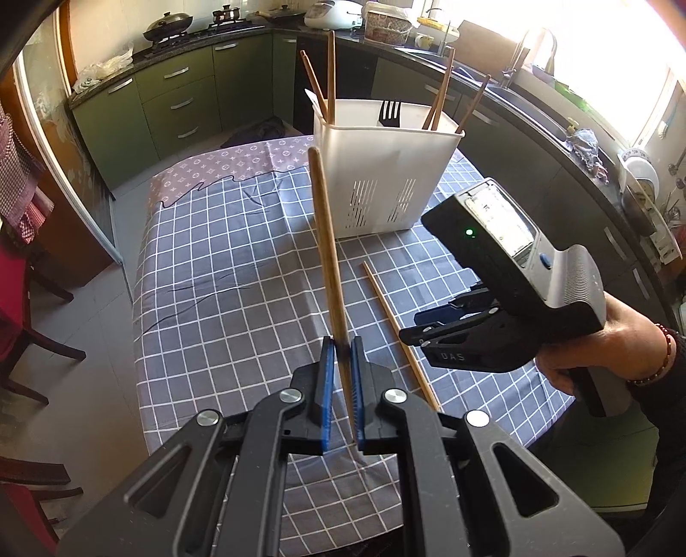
Q: From this vantage point, how far off is pixel column 316, row 433?
A: 0.044 m B: 0.068 m
A: B
Q: Pixel column 422, row 365 vs pixel column 179, row 214, which is nearer the lens?
A: pixel column 179, row 214 B: pixel column 422, row 365
A: B
Q: Please give distance of pixel column 119, row 354 from pixel column 160, row 240.
A: 0.484 m B: 0.244 m C: 0.960 m D: 1.906 m
A: C
Q: Which sits in front relative to the camera, pixel column 119, row 354 or pixel column 443, row 336?
A: pixel column 443, row 336 B: pixel column 119, row 354
A: A
Q: At what distance from the camera does pixel column 263, row 237 appear?
A: 0.507 m B: 0.315 m
A: B
Q: How long would a straight line from pixel column 443, row 336 to pixel column 422, row 365 be?
A: 0.097 m B: 0.047 m
A: A
Q: I'd like the distance from the camera to pixel column 160, row 240.
A: 0.296 m B: 0.473 m
A: A
Q: Distance between pixel column 263, row 237 and pixel column 179, row 214 please
A: 0.141 m B: 0.091 m C: 0.059 m
A: A
